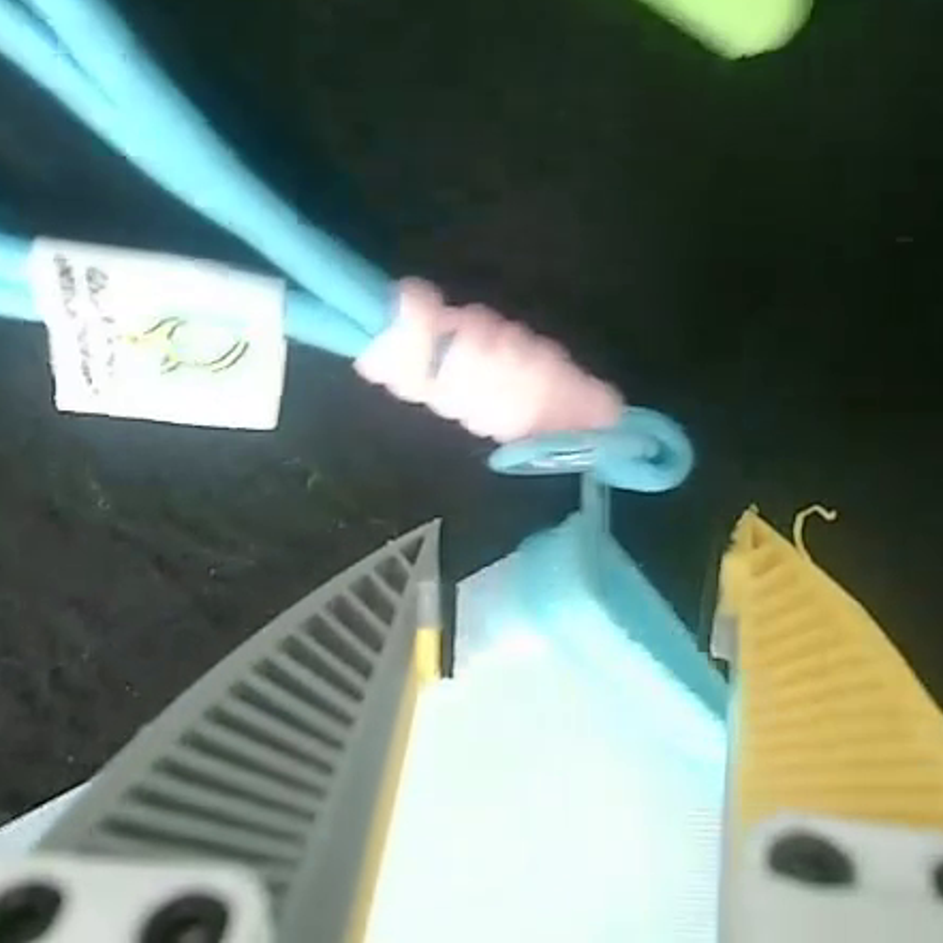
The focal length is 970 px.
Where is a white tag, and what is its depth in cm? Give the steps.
Position in the image: (152, 336)
Edges: (46, 325), (286, 350)
Size in the image = sqrt((286 - 46)**2 + (350 - 325)**2) = 241 px
Real size ~ 3.3 cm
Distance = focal length * real size / size in the image = 970 * 3.3 / 241 = 13.3 cm
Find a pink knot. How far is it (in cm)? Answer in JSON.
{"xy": [475, 377], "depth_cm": 14.7}
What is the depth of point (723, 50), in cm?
13.1
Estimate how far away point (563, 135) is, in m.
0.14
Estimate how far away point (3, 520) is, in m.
0.16
